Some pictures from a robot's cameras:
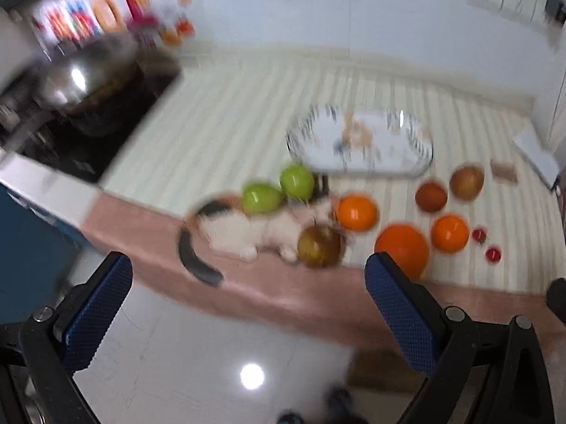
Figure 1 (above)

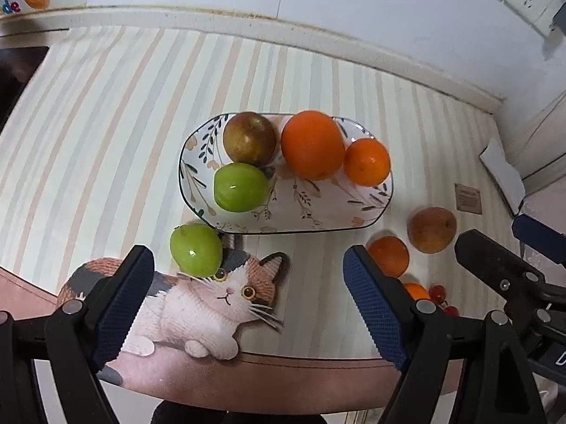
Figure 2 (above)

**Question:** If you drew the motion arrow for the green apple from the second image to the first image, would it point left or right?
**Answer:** right

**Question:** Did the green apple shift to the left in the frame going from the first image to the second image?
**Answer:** yes

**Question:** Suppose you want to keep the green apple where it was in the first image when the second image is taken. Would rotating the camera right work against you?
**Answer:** yes

